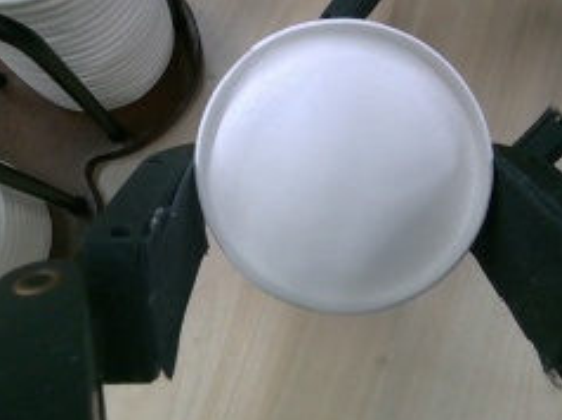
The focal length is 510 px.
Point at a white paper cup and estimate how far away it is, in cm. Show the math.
Pixel: (343, 149)
Opposite edges: (197, 166), (489, 166)
Apparent size = 489 − 197 = 292 px
Physical size ≈ 5.2 cm
Depth = focal length × physical size / apparent size = 510 × 5.2 / 292 = 9.1 cm
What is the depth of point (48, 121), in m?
0.244
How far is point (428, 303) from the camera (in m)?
0.245
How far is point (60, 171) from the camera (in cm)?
23.8
